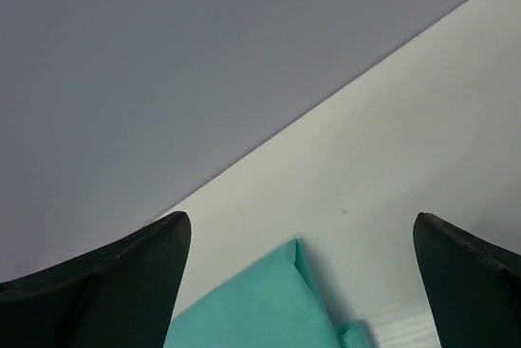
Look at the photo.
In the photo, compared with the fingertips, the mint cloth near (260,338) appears lower.
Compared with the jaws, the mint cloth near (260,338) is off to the left.
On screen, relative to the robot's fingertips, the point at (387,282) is lower.
